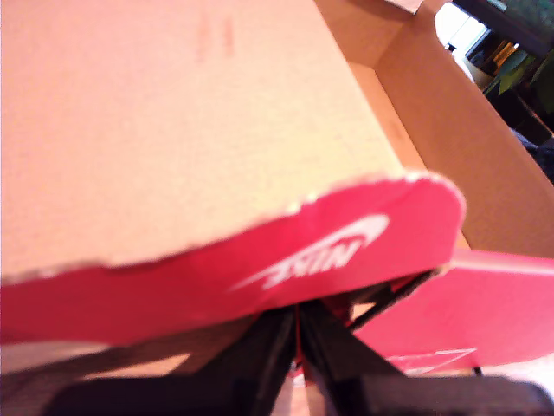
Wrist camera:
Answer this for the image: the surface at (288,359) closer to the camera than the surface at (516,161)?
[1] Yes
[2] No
1
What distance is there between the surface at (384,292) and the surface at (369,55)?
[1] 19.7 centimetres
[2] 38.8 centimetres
2
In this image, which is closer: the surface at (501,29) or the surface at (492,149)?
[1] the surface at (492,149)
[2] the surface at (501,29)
1
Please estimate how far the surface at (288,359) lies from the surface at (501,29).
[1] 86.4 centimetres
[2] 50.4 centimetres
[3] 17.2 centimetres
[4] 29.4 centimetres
2
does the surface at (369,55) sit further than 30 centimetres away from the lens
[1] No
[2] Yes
2
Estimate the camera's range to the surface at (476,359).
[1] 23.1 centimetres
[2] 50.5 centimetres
1
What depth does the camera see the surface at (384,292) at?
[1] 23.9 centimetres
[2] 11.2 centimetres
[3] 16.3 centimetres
2
